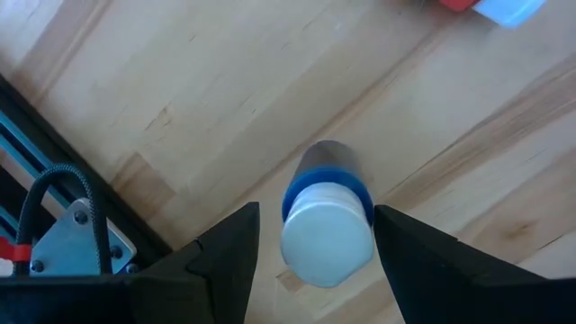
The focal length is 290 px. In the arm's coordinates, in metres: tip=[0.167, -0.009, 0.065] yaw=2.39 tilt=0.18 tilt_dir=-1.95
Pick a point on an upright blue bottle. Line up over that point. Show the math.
Upright blue bottle: pixel (326, 211)
Going straight down, the gripper lands at: (317, 215)
Error right in the picture ~ 0.002 m
Error up in the picture ~ 0.010 m
Picture right, in the arm's axes = (cos(yaw), sin(yaw)) = (cos(2.39), sin(2.39)) = (-0.731, 0.683)
Picture up, in the arm's axes = (-sin(yaw), cos(yaw)) = (-0.683, -0.731)
Move = error right * picture right + error up * picture up = 0.002 * (-0.731, 0.683) + 0.010 * (-0.683, -0.731) = (-0.008, -0.006) m
Goal = tip + move = (0.167, -0.009) + (-0.008, -0.006) = (0.159, -0.015) m
Length of the move = sqrt((-0.008)**2 + (-0.006)**2) = 0.010 m
Lined up before the move (within 0.02 m)? 0.010 < 0.02, so yes
